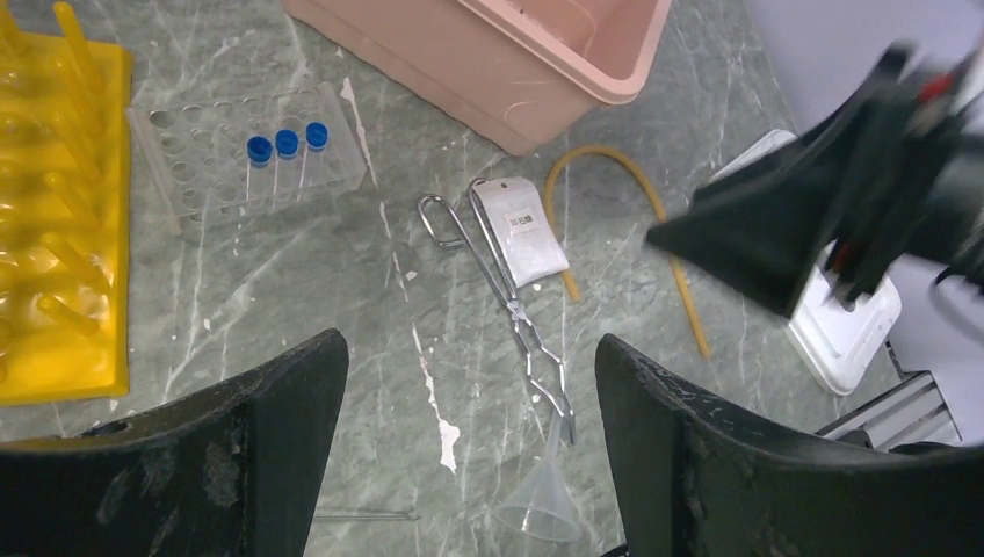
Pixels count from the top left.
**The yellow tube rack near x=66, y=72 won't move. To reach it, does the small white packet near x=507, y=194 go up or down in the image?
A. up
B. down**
A.

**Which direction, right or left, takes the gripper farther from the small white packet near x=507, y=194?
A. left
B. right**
A.

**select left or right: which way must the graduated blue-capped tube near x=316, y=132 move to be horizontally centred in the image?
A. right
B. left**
A.

